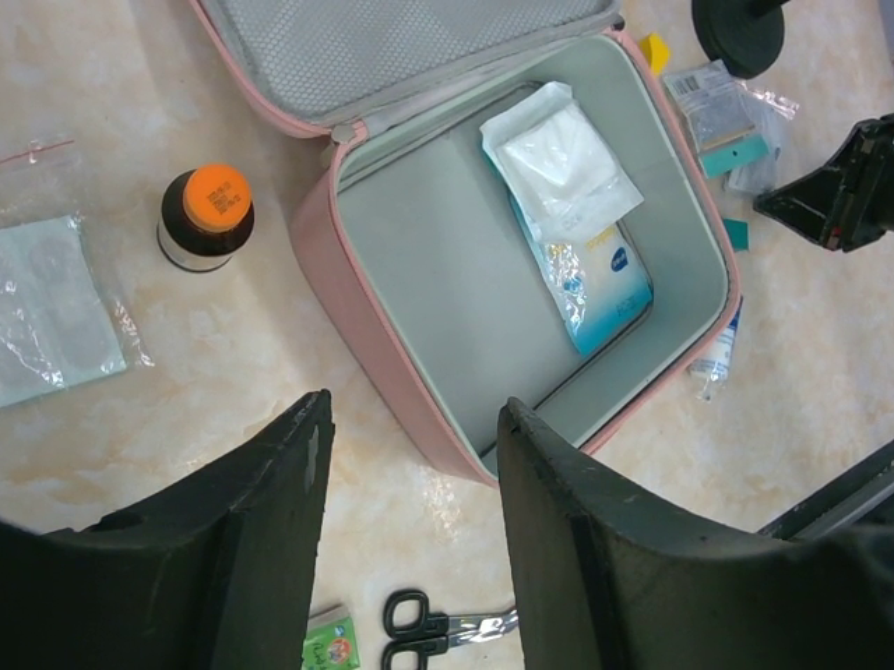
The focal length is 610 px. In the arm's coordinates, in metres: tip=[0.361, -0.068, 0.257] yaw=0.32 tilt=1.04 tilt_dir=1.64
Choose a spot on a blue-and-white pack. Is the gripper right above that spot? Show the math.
Blue-and-white pack: pixel (605, 281)
Spot straight below the gripper: (256, 409)
Error right in the picture ≈ 0.254 m
Error up in the picture ≈ 0.096 m
Picture right, in the arm's axes = (cos(yaw), sin(yaw)) = (cos(0.32), sin(0.32)) = (0.949, 0.315)
Picture up, in the arm's axes = (-sin(yaw), cos(yaw)) = (-0.315, 0.949)
Move = error right · picture right + error up · picture up = 0.254 · (0.949, 0.315) + 0.096 · (-0.315, 0.949) = (0.211, 0.171) m
Target = tip + move = (0.361, -0.068) + (0.211, 0.171) = (0.572, 0.103) m
Length of the move = √(0.211² + 0.171²) = 0.272 m
Lined up (within 0.02 m)? 0.272 ≥ 0.02, so no
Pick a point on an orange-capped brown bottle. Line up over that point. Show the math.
Orange-capped brown bottle: pixel (206, 217)
Spot straight below the gripper: (256, 409)
Error right in the picture ≈ -0.041 m
Error up in the picture ≈ 0.085 m
Picture right, in the arm's axes = (cos(yaw), sin(yaw)) = (cos(0.32), sin(0.32)) = (0.949, 0.315)
Picture up, in the arm's axes = (-sin(yaw), cos(yaw)) = (-0.315, 0.949)
Move = error right · picture right + error up · picture up = -0.041 · (0.949, 0.315) + 0.085 · (-0.315, 0.949) = (-0.066, 0.068) m
Target = tip + move = (0.361, -0.068) + (-0.066, 0.068) = (0.295, 0.000) m
Length of the move = √((-0.066)² + 0.068²) = 0.095 m
Lined up before the move (within 0.02 m)? 0.095 ≥ 0.02, so no
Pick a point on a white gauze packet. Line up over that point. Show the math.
White gauze packet: pixel (562, 154)
Spot straight below the gripper: (256, 409)
Error right in the picture ≈ 0.198 m
Error up in the picture ≈ 0.177 m
Picture right, in the arm's axes = (cos(yaw), sin(yaw)) = (cos(0.32), sin(0.32)) = (0.949, 0.315)
Picture up, in the arm's axes = (-sin(yaw), cos(yaw)) = (-0.315, 0.949)
Move = error right · picture right + error up · picture up = 0.198 · (0.949, 0.315) + 0.177 · (-0.315, 0.949) = (0.132, 0.230) m
Target = tip + move = (0.361, -0.068) + (0.132, 0.230) = (0.493, 0.162) m
Length of the move = √(0.132² + 0.230²) = 0.265 m
Lined up before the move (within 0.02 m)? 0.265 ≥ 0.02, so no
